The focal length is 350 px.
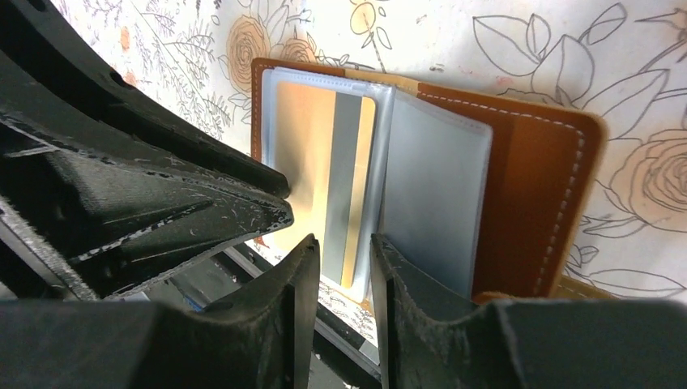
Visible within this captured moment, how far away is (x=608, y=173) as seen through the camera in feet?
0.32

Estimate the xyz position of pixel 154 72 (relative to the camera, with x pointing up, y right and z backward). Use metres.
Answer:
(0.097, -0.148, -0.266)

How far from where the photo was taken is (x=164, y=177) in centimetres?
11.7

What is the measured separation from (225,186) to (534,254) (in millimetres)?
109

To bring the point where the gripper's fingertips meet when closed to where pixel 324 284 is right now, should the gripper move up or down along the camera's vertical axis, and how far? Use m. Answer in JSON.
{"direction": "down", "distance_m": 0.026}

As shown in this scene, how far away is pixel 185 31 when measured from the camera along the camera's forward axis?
225 millimetres

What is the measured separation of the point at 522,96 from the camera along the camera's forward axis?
10.6cm

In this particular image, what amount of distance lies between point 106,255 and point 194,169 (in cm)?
4.9

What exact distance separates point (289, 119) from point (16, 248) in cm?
10.7

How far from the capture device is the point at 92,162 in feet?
0.36

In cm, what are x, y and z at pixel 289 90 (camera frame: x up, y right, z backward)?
(4.8, -2.6, -15.7)

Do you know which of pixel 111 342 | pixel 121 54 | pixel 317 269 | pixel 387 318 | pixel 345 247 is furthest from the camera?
pixel 121 54

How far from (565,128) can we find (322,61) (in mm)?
101

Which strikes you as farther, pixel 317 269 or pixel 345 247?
pixel 345 247

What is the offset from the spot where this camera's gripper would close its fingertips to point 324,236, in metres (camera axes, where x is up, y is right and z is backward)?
(0.000, -0.010, -0.019)

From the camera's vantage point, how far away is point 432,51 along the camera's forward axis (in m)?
0.12

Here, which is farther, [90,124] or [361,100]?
[361,100]

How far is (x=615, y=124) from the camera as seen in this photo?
0.09m

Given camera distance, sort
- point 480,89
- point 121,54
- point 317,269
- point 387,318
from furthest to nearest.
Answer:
point 121,54
point 317,269
point 480,89
point 387,318

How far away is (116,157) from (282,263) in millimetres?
60

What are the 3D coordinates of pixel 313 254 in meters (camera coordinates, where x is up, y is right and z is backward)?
(-0.020, -0.012, -0.124)

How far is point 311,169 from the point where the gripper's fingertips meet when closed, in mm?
37

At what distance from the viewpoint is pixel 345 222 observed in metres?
0.16

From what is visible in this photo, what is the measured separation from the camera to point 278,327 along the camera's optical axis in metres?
0.07

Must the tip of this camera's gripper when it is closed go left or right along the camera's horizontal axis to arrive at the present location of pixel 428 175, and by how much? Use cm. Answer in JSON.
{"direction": "right", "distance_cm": 2.8}

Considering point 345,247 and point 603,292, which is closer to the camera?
point 603,292

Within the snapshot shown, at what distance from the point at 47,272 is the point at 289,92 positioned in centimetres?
11.1
